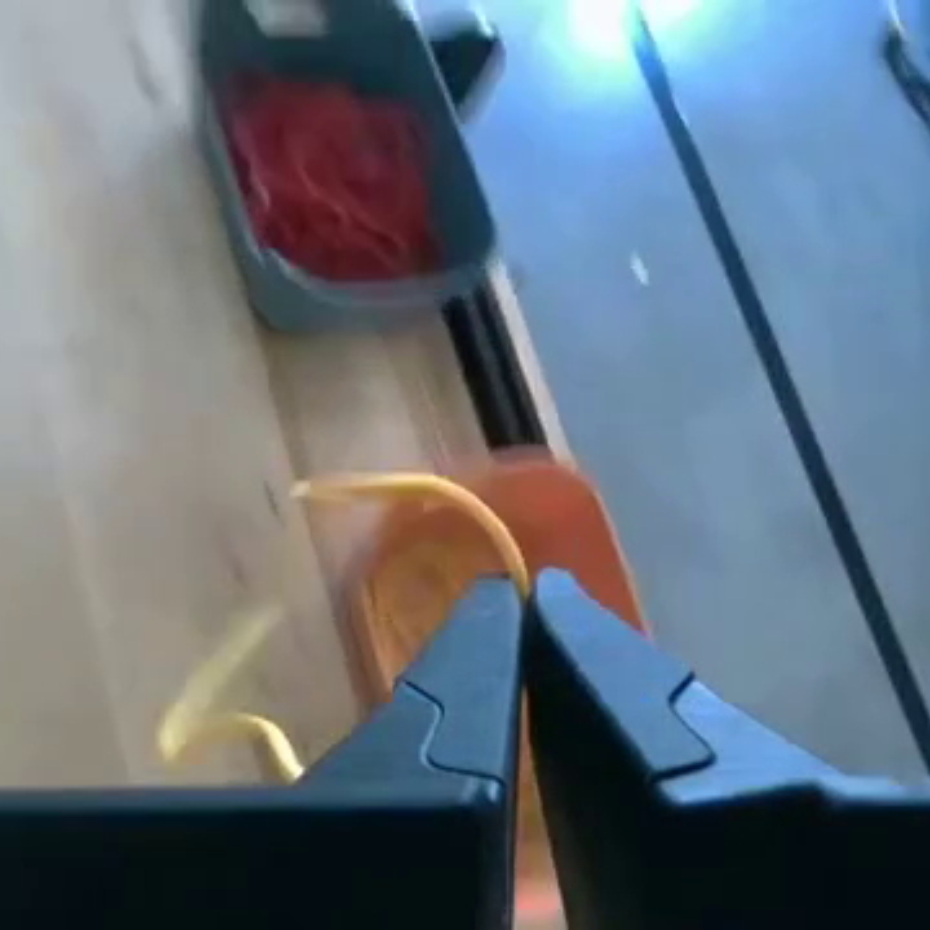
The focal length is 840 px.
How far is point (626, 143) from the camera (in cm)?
186.1
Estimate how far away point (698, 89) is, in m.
2.041
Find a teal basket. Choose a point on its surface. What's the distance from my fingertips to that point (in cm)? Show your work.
Where the fingertips would meet: pixel (532, 608), depth ≈ 10.9 cm
Teal basket: pixel (350, 42), depth ≈ 38.8 cm
Ahead = object depth − fingertip depth = 38.8 − 10.9 = 27.9 cm
Right of the fingertips ≈ -5.7 cm
Down from the fingertips ≈ -21.5 cm
Total distance = √(ahead² + right² + down²) = √(27.9² + (-5.7)² + (-21.5)²) = 35.7 cm
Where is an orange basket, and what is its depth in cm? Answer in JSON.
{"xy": [430, 554], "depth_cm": 35.7}
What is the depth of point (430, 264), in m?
0.378
